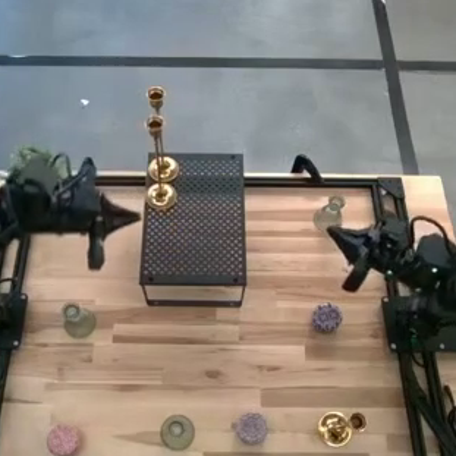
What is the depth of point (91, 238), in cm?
80.4
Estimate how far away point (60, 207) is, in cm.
77.9
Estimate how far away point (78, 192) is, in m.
0.748
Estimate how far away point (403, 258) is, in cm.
84.2
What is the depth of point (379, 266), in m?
0.860
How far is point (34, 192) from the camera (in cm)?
69.4
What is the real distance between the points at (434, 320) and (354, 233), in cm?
23.4
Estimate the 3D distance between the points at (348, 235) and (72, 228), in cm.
51.1
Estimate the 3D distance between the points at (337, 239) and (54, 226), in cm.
52.0
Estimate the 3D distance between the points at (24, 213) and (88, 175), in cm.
13.6
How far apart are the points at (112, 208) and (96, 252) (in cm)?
9.5
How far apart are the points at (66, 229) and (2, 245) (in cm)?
10.5
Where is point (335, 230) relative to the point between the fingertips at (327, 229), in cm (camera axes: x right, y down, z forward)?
1.1, 0.3, -1.1
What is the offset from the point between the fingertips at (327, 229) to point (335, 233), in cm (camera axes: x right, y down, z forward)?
0.9, 0.9, -1.6
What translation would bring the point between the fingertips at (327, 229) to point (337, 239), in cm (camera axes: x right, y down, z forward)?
1.5, 2.0, -1.5
